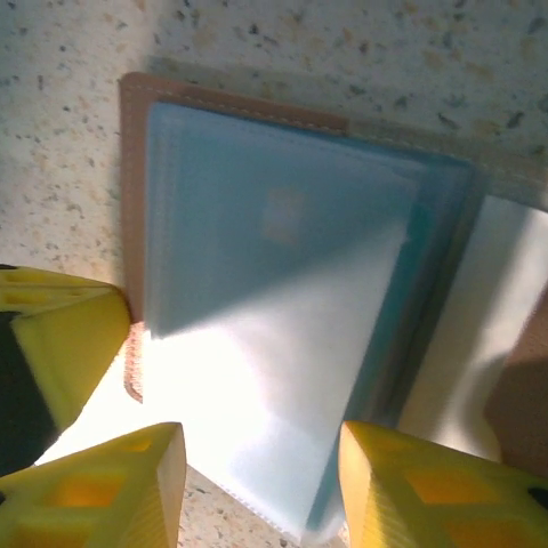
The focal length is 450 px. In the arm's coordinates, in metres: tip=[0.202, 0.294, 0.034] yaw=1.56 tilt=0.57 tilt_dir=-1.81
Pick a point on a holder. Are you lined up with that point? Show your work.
Holder: at (232, 287)
Spot straight below the gripper: (284, 419)
Offset right in the picture ≈ -0.015 m
Offset up in the picture ≈ 0.028 m
Picture right, in the arm's axes = (cos(yaw), sin(yaw)) = (cos(1.56), sin(1.56)) = (0.011, 1.000)
Picture up, in the arm's axes = (-sin(yaw), cos(yaw)) = (-1.000, 0.011)
Move = offset right · picture right + offset up · picture up = -0.015 · (0.011, 1.000) + 0.028 · (-1.000, 0.011) = (-0.028, -0.015) m
Goal = tip + move = (0.202, 0.294) + (-0.028, -0.015) = (0.174, 0.279) m
Distance to move = √((-0.028)² + (-0.015)²) = 0.032 m
Lined up (within 0.02 m)? 0.032 ≥ 0.02, so no
